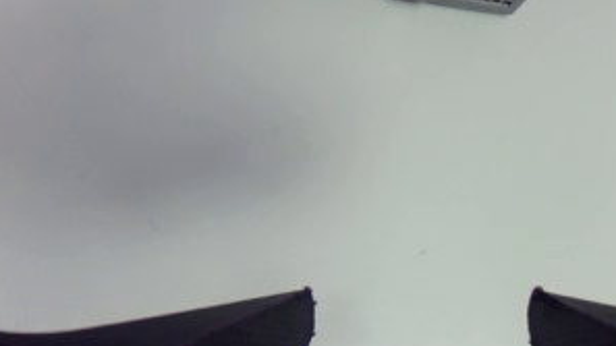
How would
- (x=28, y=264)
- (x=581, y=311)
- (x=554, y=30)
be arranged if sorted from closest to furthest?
(x=581, y=311), (x=28, y=264), (x=554, y=30)

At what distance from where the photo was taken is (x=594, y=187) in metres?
0.251

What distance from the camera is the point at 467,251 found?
0.236 m

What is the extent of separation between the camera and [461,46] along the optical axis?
0.873 feet

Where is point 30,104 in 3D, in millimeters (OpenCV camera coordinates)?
(-163, -38, 237)

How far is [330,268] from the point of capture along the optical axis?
22.9 centimetres

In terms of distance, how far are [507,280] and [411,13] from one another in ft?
0.547

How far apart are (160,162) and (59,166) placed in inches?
2.37

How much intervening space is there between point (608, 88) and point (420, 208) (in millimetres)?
167

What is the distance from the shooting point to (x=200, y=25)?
0.255 metres

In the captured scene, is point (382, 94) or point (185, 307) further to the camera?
point (382, 94)

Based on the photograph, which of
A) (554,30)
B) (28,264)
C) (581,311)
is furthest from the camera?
(554,30)

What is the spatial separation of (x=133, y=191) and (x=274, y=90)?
0.298ft

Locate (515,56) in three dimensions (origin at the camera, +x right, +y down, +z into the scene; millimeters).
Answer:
(127, -74, 269)

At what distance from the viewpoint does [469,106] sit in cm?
25.7

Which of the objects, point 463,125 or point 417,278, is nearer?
point 417,278

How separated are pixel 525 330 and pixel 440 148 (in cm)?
11.2

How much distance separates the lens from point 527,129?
0.844ft

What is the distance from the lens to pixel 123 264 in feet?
0.728

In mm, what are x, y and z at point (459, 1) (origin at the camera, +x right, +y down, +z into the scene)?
(87, -105, 262)

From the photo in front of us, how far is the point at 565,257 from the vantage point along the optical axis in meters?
0.239

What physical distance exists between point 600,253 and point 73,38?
13.43 inches

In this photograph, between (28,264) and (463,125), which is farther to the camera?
(463,125)
